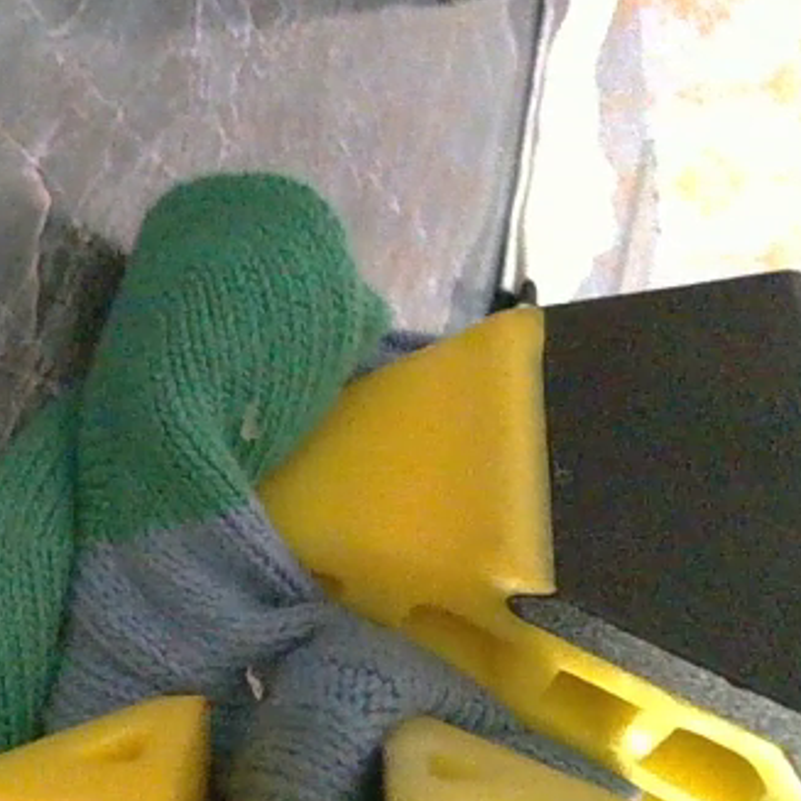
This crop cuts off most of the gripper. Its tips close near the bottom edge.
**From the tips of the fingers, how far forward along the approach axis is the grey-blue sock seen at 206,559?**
9 millimeters.

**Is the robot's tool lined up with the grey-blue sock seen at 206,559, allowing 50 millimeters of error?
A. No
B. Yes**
B

